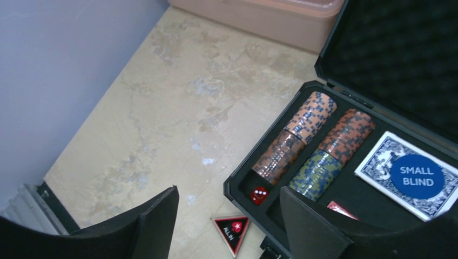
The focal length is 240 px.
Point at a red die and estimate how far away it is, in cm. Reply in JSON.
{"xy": [260, 193], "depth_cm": 31.4}
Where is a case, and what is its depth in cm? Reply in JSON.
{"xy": [386, 64], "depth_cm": 28.7}
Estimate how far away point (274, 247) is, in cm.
28.9
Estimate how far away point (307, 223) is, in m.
0.094
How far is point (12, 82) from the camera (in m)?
0.427
